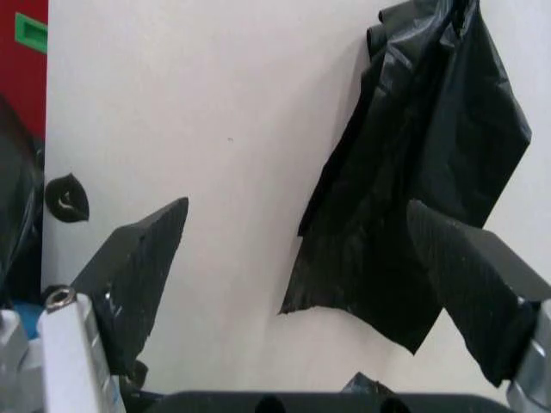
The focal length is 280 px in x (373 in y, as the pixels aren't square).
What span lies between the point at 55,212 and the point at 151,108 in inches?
8.18

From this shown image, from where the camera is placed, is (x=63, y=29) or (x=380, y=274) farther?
(x=380, y=274)

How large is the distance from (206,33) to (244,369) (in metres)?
0.488

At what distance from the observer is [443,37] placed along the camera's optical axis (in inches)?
15.48

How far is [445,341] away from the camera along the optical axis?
635 mm

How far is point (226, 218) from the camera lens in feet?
1.602

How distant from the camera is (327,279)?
51.2 cm

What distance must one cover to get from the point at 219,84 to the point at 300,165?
16.3 centimetres

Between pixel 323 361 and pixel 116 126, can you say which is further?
pixel 323 361

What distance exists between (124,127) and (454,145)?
51.1 centimetres

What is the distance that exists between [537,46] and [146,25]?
61.4cm

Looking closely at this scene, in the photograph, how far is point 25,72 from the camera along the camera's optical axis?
516 millimetres

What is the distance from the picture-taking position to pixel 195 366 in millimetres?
574

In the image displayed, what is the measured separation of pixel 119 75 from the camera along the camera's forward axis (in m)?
0.404

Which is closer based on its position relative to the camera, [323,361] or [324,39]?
[324,39]

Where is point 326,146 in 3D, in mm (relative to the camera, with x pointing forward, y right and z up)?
(477, 91, 79)

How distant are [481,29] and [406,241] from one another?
0.263 m

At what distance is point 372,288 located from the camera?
1.764 feet

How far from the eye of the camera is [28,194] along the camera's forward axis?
37.2 cm

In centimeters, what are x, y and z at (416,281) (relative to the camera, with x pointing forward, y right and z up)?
(50.6, 26.0, -10.0)

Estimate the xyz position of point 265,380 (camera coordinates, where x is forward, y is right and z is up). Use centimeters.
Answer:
(60.9, -1.8, -28.3)
